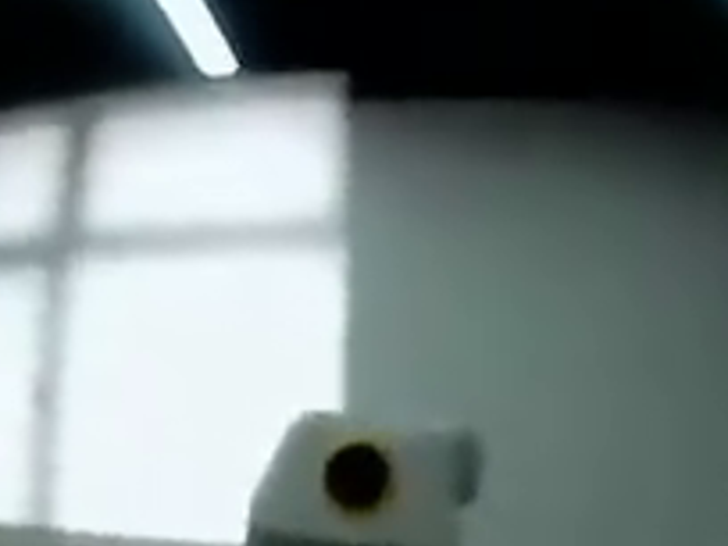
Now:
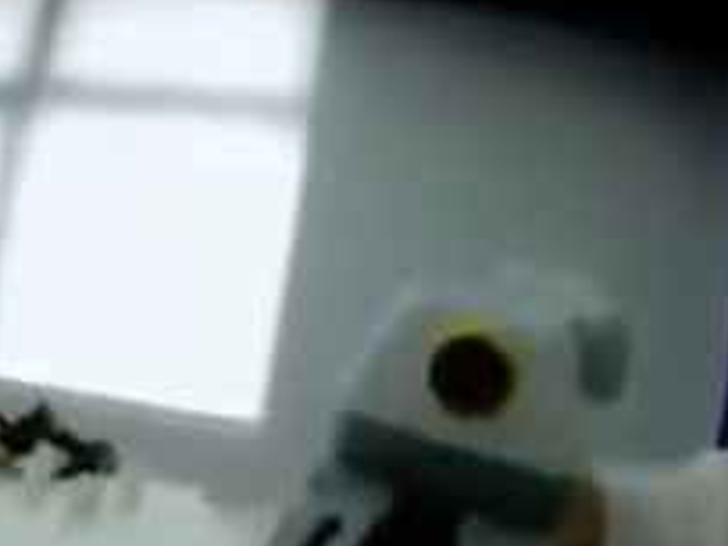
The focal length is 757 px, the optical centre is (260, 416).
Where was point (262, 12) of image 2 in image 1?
[282, 137]
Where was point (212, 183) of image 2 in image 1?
[257, 318]
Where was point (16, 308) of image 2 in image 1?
[78, 461]
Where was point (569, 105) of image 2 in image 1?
[596, 185]
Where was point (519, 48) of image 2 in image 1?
[538, 135]
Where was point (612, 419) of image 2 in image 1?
[684, 495]
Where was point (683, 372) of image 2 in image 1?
out of view
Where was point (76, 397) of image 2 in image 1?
out of view
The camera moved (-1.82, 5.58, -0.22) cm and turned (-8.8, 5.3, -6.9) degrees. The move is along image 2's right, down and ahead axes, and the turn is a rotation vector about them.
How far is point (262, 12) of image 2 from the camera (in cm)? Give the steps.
Same point in image 1: (282, 137)
Lens distortion: too large to triangulate
Depth ≈ 246.0 cm
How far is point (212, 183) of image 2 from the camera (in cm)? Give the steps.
Same point in image 1: (257, 318)
Lens distortion: too large to triangulate
Depth ≈ 251.1 cm
